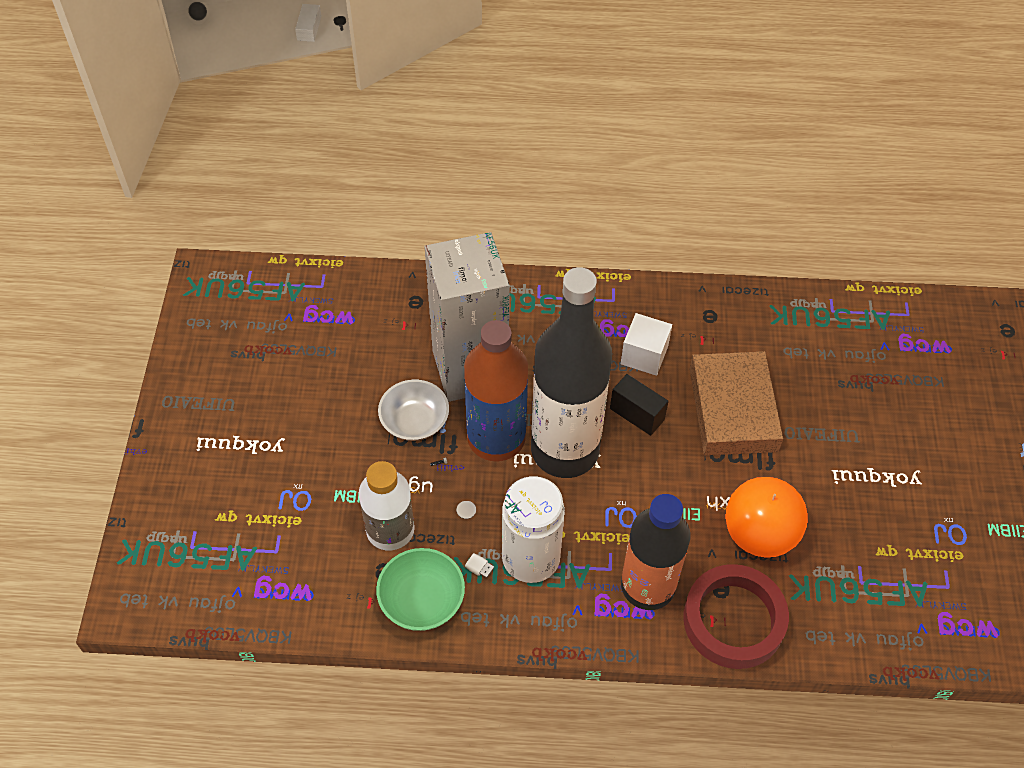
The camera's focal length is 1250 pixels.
Now determine: the coin at pixel (466, 510) or the spot at pixel (12, 229), which is farther from the camera?
[1] the spot at pixel (12, 229)
[2] the coin at pixel (466, 510)
Answer: [1] the spot at pixel (12, 229)
The bottle at pixel (386, 507) — depth?
[1] 124 cm
[2] 62 cm
Answer: [1] 124 cm
Would the spot at pixel (805, 523) be more than 200 cm from the camera in this shot?
[1] Yes
[2] No
Answer: [2] No
Need the farther of the spot at pixel (441, 355) and the spot at pixel (571, 273) from the camera.
[1] the spot at pixel (441, 355)
[2] the spot at pixel (571, 273)
Answer: [1] the spot at pixel (441, 355)
Ranking the plug at pixel (479, 565) and the spot at pixel (662, 721) by distance from the camera, which comes out farther?
[1] the spot at pixel (662, 721)
[2] the plug at pixel (479, 565)
Answer: [1] the spot at pixel (662, 721)
What's the depth of the spot at pixel (177, 632) in this frame?
[1] 127 cm
[2] 233 cm
Answer: [1] 127 cm
From the camera, how far is the spot at pixel (504, 504)?
[1] 122 cm
[2] 202 cm
Answer: [1] 122 cm
